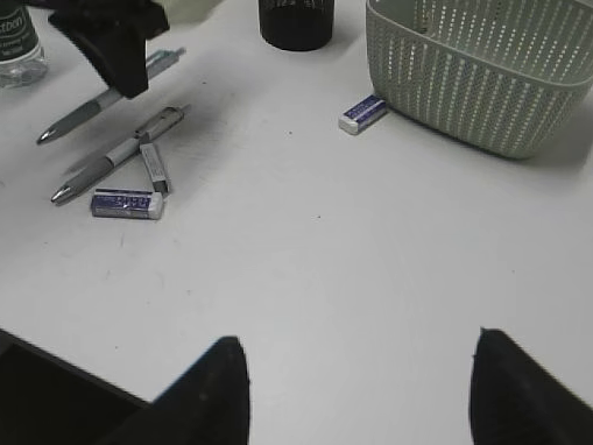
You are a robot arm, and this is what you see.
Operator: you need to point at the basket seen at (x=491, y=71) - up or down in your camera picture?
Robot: up
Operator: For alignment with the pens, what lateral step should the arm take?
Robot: left: 19.0 cm
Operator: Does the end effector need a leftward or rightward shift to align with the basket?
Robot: right
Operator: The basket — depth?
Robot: approx. 44.8 cm
